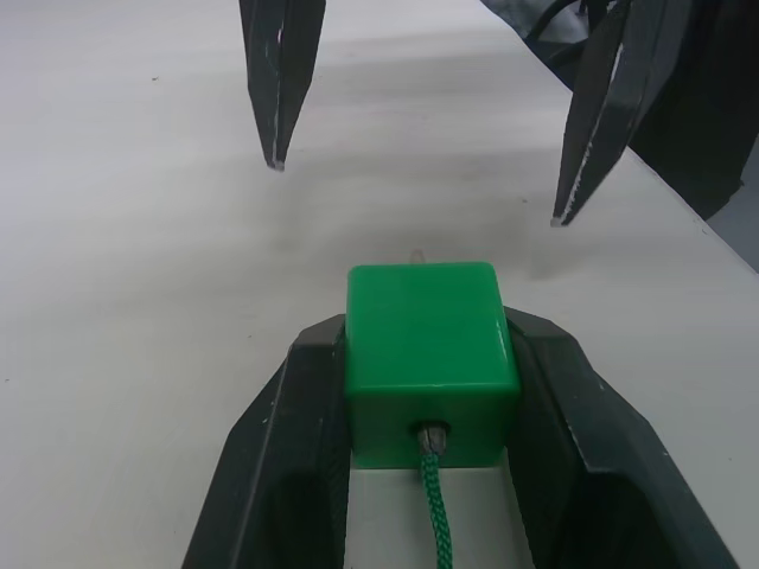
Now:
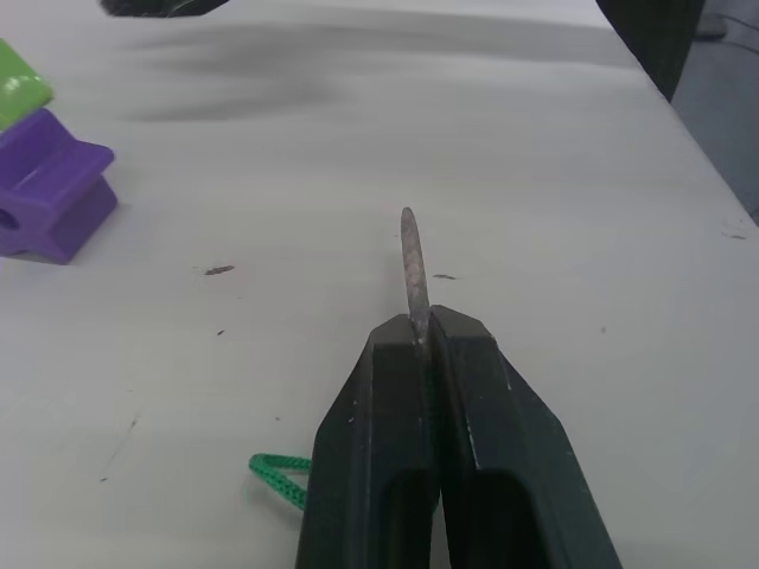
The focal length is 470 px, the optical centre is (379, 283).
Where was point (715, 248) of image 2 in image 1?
out of view
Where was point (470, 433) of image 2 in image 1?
on the gripper
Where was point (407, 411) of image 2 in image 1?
on the gripper
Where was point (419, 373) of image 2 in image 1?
on the gripper
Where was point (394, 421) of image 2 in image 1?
on the gripper
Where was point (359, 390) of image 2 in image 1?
on the gripper
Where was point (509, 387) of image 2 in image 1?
on the gripper
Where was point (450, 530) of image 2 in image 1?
on the gripper
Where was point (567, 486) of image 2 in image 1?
on the gripper
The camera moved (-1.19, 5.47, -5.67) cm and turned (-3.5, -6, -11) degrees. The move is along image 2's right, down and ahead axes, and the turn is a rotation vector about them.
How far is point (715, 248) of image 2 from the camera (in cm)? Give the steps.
Match in image 1: out of view, so can't triangulate
Estimated depth: about 13.9 cm
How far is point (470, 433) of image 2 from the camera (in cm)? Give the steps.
Match in image 1: it moves with the camera, so can't triangulate
Estimated depth: about 6.1 cm
